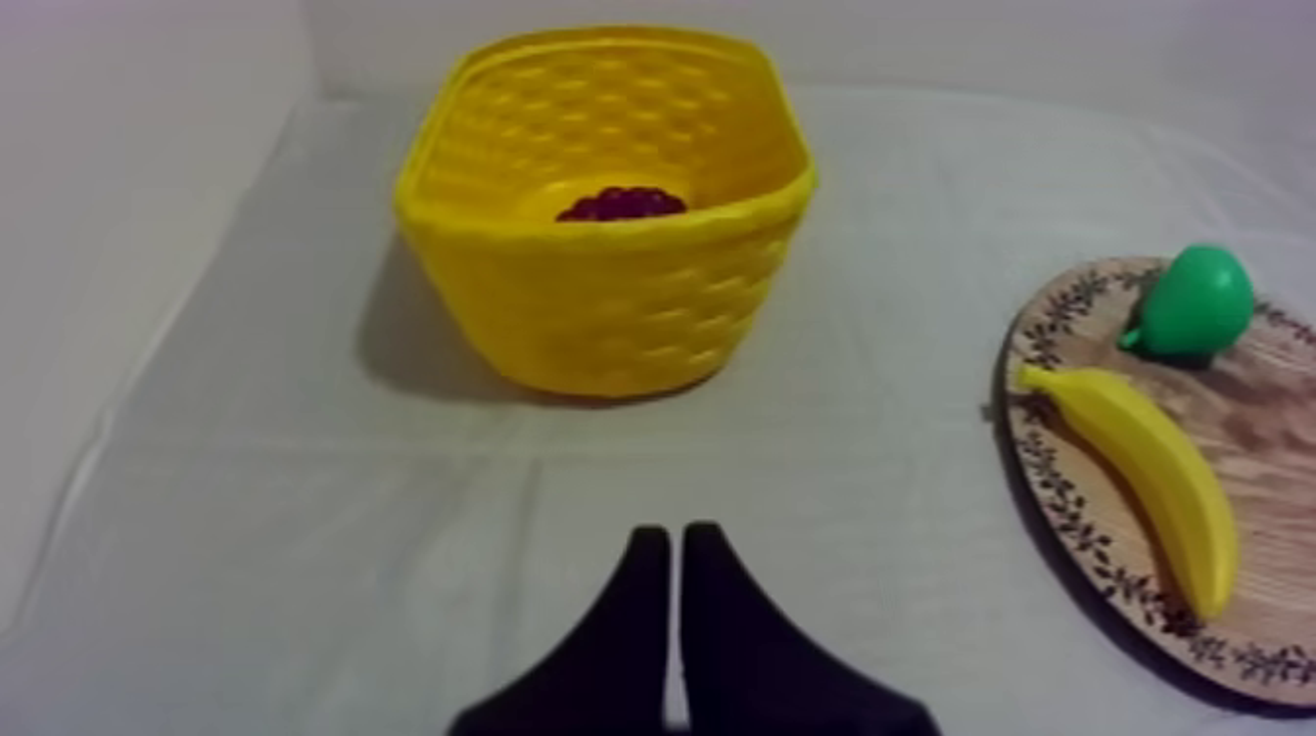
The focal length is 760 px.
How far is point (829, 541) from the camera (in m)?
0.324
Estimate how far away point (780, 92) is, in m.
0.389
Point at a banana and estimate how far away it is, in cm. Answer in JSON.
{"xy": [1113, 415], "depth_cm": 32.5}
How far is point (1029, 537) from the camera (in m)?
0.319
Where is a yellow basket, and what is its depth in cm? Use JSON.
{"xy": [600, 308], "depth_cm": 32.4}
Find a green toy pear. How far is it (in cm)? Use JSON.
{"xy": [1195, 318], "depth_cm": 36.5}
